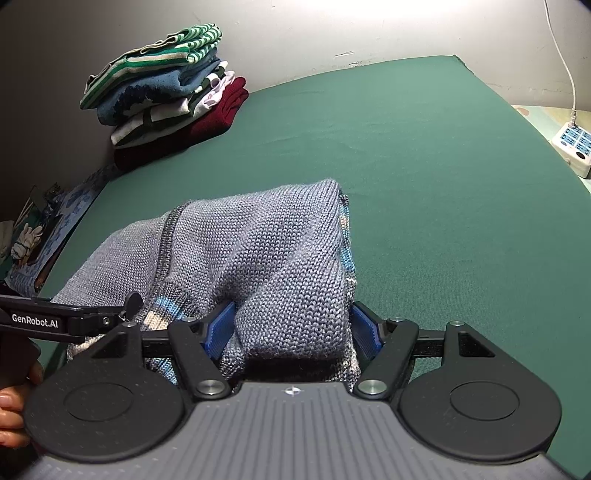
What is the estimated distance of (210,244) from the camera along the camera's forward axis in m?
0.178

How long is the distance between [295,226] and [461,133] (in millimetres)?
247

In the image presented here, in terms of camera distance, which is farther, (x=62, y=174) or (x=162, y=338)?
(x=62, y=174)

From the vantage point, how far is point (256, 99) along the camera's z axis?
52.7 cm

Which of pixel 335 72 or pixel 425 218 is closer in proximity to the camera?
pixel 425 218

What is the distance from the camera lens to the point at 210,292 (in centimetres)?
15.7

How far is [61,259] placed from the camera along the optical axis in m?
0.385

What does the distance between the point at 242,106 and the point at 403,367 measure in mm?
577

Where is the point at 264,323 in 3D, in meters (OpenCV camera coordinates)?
(-0.012, 0.033, 0.108)

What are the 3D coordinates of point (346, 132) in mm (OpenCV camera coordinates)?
(64, -132, 317)

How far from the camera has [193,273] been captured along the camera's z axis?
16.9 cm

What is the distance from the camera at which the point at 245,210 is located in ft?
0.584

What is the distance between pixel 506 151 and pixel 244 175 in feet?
0.991

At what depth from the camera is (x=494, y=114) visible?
261 millimetres

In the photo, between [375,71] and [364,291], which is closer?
[364,291]

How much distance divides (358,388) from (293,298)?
0.055 m

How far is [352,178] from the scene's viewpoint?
0.841ft

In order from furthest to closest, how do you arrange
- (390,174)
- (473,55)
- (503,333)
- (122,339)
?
(473,55) > (390,174) > (503,333) > (122,339)

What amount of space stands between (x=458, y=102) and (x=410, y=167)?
0.179 m

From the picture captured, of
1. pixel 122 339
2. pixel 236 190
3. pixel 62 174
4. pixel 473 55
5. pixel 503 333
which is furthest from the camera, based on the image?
pixel 62 174

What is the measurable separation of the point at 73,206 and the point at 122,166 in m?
0.254

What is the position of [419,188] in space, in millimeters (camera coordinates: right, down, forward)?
(108, -46, 220)

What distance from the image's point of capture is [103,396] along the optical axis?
4.4cm
